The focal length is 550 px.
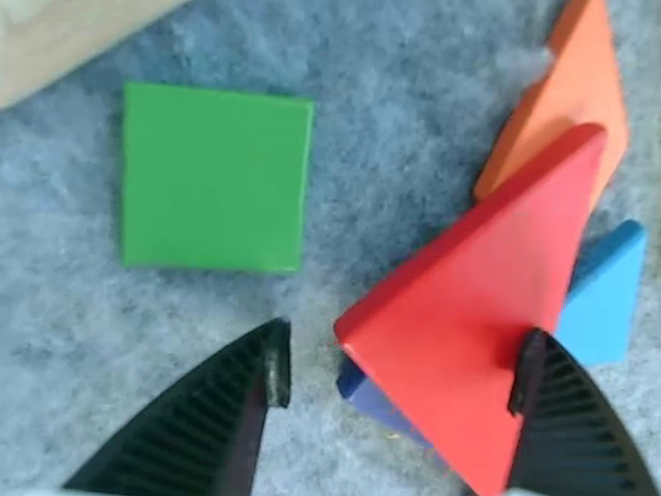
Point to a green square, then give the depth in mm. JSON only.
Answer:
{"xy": [216, 176], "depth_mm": 105}

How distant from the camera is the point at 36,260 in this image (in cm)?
11.3

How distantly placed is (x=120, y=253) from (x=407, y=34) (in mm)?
75

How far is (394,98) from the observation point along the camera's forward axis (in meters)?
0.115

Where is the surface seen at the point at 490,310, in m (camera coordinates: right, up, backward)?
(0.032, -0.013, -0.111)

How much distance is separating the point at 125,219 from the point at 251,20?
0.045 m

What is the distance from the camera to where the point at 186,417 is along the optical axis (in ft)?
0.299

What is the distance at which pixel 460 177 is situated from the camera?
123 mm

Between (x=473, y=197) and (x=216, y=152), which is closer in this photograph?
(x=216, y=152)

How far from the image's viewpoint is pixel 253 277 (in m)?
0.122

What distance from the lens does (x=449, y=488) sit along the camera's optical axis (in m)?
0.149

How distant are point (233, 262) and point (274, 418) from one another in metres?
0.045

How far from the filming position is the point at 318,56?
11.0 centimetres

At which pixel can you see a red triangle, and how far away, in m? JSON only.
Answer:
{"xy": [482, 308], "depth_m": 0.110}

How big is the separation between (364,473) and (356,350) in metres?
0.055

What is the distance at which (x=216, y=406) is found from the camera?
0.094 meters

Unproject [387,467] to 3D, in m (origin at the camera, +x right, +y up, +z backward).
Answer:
(0.015, -0.056, -0.144)
